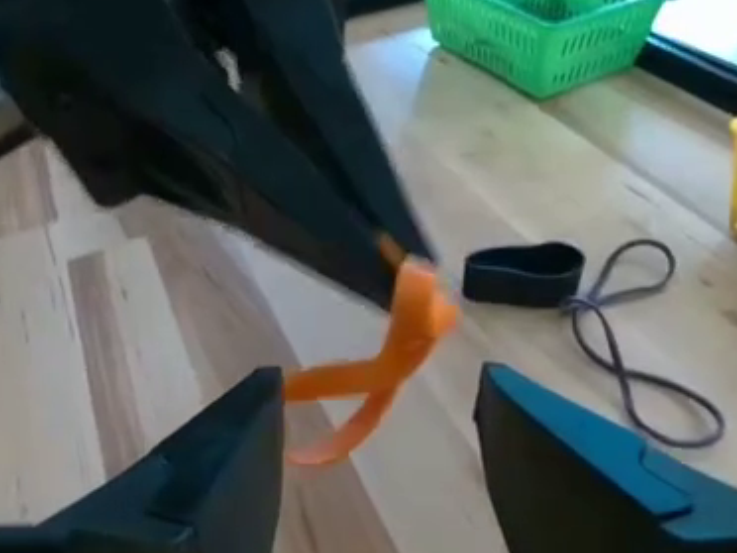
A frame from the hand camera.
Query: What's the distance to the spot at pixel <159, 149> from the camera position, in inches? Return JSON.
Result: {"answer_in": 5.4}
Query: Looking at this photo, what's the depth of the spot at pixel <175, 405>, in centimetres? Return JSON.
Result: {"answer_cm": 26.3}
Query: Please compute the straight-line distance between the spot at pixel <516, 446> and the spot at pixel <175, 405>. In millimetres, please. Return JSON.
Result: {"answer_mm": 204}
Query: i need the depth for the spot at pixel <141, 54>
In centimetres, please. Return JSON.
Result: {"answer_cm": 11.0}
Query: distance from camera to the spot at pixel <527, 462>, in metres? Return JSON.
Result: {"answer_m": 0.085}
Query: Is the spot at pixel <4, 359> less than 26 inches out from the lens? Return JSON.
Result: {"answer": true}
